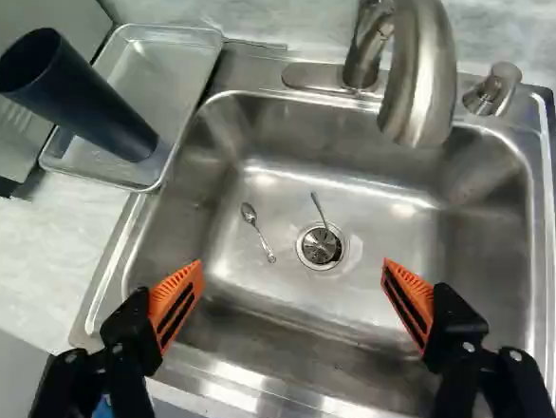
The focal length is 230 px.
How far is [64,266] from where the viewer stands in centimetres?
35.6

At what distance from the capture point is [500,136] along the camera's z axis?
32.6cm

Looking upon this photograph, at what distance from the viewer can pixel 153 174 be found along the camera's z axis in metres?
0.374

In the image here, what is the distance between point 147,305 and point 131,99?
17.70 inches

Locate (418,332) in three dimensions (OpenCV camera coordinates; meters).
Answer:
(0.080, 0.070, 0.123)

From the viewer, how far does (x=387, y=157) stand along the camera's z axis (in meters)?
0.449

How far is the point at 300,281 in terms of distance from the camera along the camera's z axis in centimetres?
50.7

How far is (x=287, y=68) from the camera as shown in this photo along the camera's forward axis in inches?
15.96

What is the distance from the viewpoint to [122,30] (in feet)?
1.514

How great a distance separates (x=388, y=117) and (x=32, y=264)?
52.8cm

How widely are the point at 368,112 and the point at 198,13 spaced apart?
0.360 m

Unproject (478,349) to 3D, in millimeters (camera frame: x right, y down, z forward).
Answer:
(96, 67, 100)

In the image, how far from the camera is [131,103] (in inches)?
17.06

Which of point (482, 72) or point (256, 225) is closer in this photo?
point (482, 72)

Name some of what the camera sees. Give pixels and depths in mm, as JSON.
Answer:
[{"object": "metal tray", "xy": [156, 69], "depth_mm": 451}, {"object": "sink", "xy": [377, 186], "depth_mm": 522}, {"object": "dark cup", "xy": [83, 101], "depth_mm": 272}]

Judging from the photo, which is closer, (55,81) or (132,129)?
(55,81)

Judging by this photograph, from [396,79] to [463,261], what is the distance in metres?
0.398

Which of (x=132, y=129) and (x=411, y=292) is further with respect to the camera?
(x=132, y=129)
